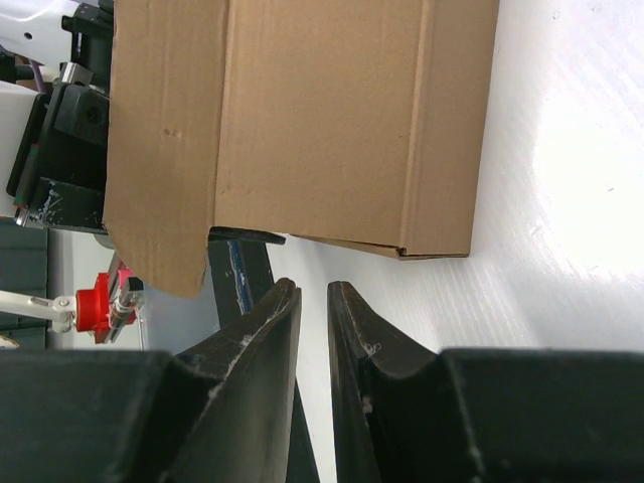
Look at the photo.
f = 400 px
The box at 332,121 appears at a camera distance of 17.5 centimetres.
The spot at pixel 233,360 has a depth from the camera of 7.2 centimetres.
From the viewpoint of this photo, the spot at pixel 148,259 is 19.5 centimetres away.
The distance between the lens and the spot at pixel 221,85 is 18.2 centimetres.
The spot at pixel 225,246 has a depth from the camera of 44.1 centimetres.
